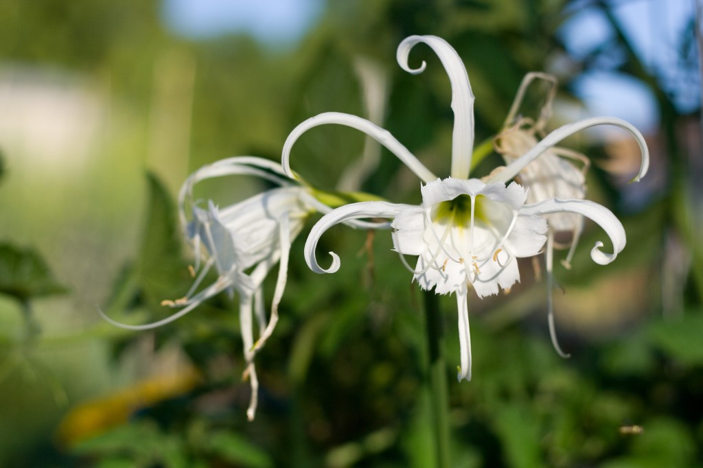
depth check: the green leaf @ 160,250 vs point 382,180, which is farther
point 382,180

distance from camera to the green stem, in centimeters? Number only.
31.7

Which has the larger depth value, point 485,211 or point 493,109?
point 493,109

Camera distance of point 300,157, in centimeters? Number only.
45.4

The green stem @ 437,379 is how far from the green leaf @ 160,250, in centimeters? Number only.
14.7

